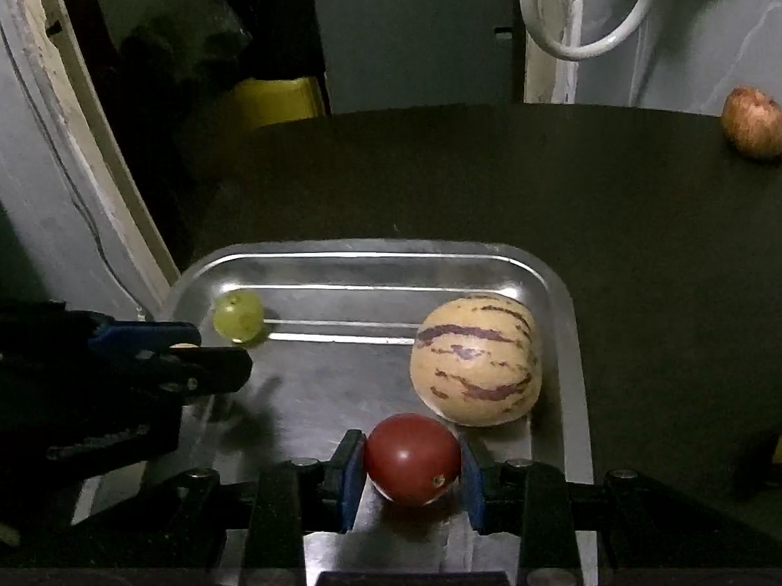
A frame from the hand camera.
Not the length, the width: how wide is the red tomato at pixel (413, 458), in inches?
1.1 in
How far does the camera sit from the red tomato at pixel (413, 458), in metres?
0.131 m
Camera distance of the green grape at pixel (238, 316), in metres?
0.216 m
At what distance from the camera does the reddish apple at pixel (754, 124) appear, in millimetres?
290 mm
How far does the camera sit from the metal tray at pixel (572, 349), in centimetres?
19.9 cm
